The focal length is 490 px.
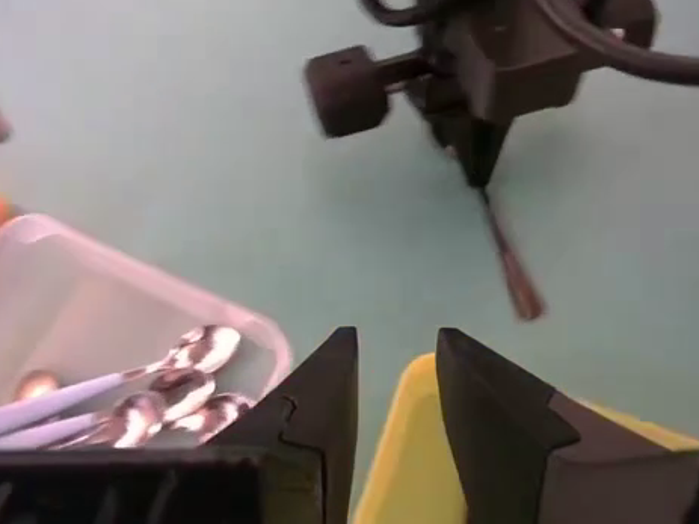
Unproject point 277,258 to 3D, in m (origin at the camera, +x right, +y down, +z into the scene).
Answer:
(-0.048, -0.002, 0.326)

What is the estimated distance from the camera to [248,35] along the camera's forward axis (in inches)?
15.60

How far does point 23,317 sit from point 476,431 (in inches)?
13.62

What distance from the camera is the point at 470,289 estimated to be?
30.5 centimetres

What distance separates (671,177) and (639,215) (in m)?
0.037

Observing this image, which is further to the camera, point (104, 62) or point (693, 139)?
point (104, 62)

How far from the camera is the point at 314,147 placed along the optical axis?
1.156ft

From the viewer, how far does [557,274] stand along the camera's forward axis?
0.302 meters

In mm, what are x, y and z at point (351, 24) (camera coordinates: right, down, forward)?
(1, -189, 389)

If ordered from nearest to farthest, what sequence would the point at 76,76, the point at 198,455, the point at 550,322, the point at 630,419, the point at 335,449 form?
the point at 198,455 < the point at 335,449 < the point at 630,419 < the point at 550,322 < the point at 76,76

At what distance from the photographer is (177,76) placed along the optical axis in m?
0.389

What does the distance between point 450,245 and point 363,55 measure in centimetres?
12.8

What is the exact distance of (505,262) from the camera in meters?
0.309

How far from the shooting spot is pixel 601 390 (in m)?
0.276

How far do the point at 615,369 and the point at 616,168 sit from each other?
0.134m

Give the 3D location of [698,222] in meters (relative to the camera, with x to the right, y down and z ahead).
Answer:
(0.220, -0.025, 0.304)

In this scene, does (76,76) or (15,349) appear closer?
(15,349)

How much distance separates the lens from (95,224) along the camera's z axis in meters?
0.349

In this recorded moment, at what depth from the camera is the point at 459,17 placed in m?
0.232

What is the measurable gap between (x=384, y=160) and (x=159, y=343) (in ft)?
0.633

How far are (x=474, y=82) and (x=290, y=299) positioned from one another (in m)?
0.169

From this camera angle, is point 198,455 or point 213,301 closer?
point 198,455

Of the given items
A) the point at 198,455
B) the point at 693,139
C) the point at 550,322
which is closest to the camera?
the point at 198,455
